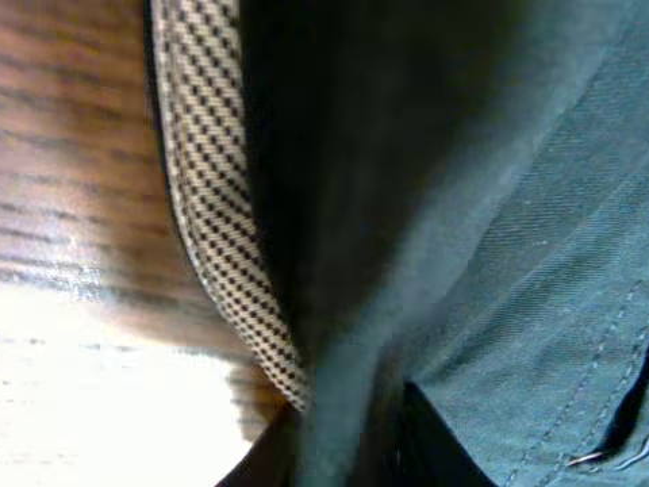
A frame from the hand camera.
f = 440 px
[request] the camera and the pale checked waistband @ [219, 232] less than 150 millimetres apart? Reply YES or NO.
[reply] YES
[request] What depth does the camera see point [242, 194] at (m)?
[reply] 0.073 metres
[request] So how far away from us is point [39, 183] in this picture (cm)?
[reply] 6.7 centimetres
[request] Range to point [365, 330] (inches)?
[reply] 3.4 inches
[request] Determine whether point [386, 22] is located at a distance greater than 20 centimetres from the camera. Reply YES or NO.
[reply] NO
